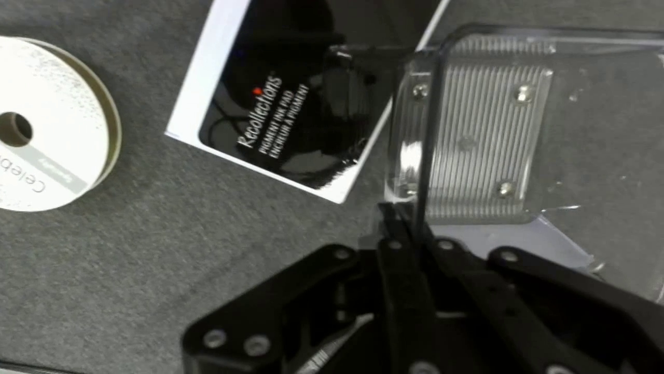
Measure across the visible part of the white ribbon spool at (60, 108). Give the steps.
Physical span ≈ 9.2 cm
Opposite edges: (60, 49), (60, 206)
Span in pixels = 206 - 49 = 157 px
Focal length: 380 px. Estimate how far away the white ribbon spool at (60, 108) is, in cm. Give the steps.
Depth = focal length * physical span / span in pixels = 380 * 9.2 / 157 = 22.3 cm
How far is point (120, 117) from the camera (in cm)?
23.8
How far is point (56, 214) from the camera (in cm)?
25.5
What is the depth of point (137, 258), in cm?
27.2
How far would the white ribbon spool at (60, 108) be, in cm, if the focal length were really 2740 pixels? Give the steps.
Depth = focal length * physical span / span in pixels = 2740 * 9.2 / 157 = 160.6 cm
